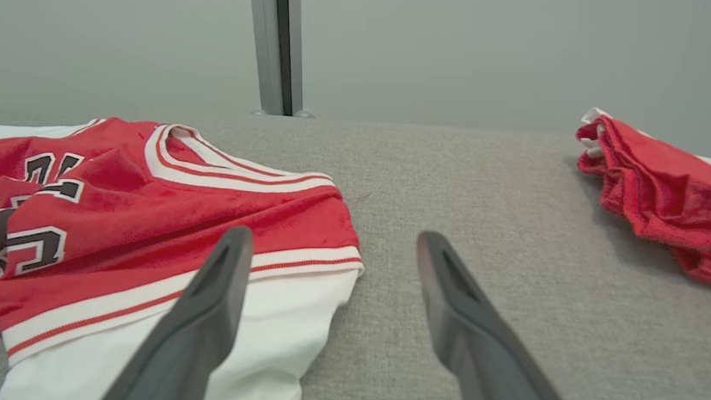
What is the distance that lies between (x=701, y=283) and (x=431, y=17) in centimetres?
50.8

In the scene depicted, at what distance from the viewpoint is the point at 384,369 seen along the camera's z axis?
17.6 centimetres

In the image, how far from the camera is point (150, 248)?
208 mm

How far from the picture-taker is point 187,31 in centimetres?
64.4

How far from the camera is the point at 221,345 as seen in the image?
81 millimetres

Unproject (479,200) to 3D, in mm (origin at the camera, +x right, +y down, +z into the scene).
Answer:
(82, 0, 286)

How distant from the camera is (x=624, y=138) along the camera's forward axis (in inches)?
11.37

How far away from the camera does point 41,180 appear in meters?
0.225

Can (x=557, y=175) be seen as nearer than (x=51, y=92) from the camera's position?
Yes

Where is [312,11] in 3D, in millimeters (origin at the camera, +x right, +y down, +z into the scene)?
(-64, -278, 632)

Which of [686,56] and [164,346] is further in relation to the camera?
[686,56]

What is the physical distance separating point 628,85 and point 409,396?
67.8 cm

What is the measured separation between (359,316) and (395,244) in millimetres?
57

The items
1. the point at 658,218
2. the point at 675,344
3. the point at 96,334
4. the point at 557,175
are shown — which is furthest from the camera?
the point at 557,175

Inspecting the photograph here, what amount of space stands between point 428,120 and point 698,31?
15.59 inches

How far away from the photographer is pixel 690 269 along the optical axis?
0.774 ft

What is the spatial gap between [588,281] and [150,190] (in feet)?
0.827

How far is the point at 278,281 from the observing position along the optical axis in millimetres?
200

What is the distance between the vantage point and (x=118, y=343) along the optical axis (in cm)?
17.2

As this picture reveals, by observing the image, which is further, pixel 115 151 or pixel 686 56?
pixel 686 56

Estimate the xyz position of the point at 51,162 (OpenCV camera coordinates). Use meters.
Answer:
(-0.178, -0.022, 0.238)

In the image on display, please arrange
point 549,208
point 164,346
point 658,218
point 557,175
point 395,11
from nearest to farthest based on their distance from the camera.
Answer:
point 164,346 → point 658,218 → point 549,208 → point 557,175 → point 395,11

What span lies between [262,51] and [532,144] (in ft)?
1.484
